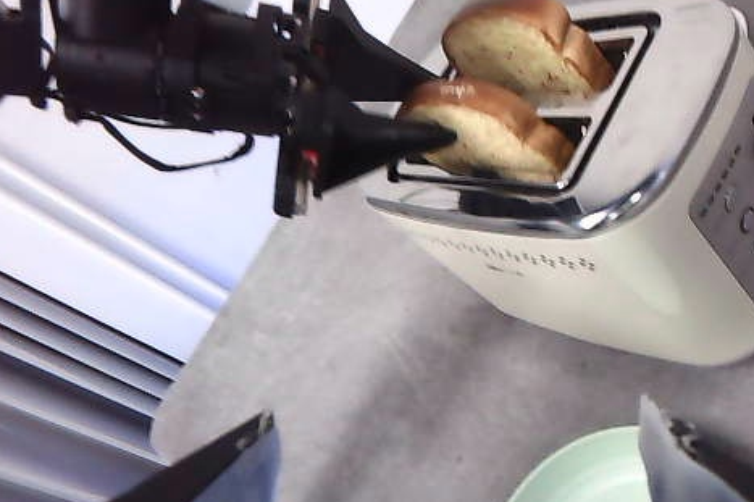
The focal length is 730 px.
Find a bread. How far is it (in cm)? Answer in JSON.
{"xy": [504, 139], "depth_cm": 38.0}
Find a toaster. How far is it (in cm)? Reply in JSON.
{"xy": [669, 247], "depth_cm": 35.8}
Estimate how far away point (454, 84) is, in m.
0.391
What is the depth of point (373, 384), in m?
0.677
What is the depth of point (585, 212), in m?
0.352
